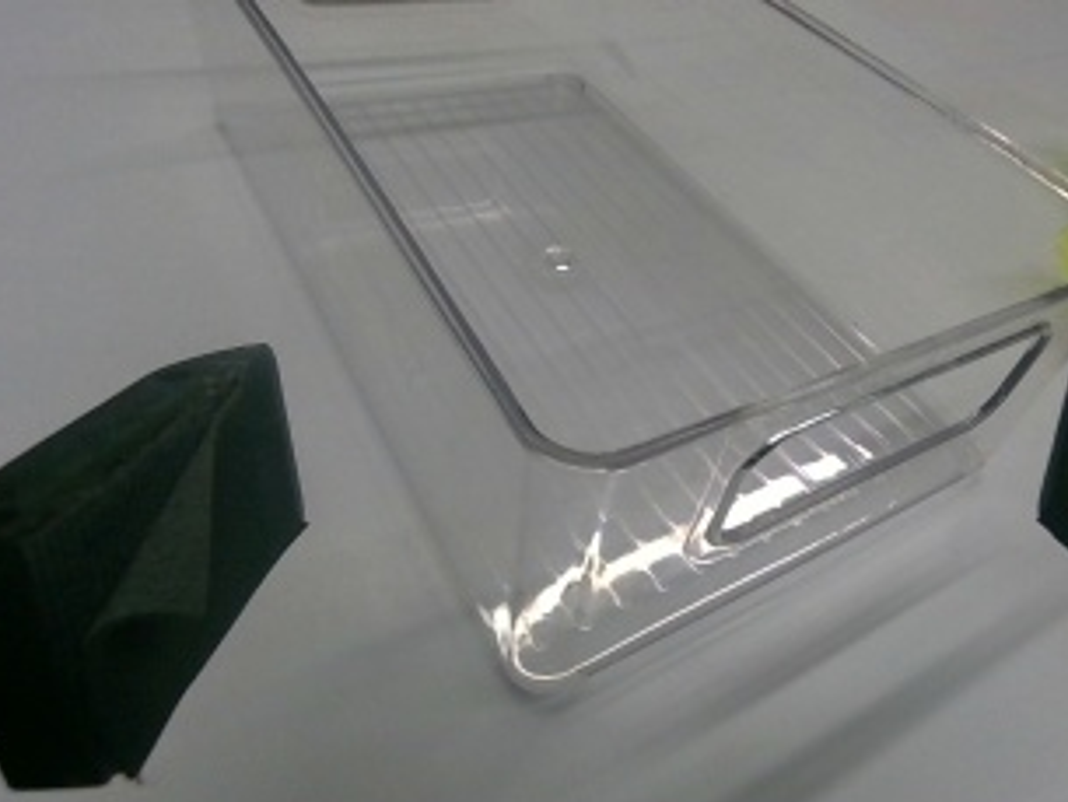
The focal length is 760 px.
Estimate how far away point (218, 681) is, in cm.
14.5
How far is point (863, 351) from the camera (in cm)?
25.0
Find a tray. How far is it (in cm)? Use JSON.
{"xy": [702, 309], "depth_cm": 24.9}
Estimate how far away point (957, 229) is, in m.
0.205
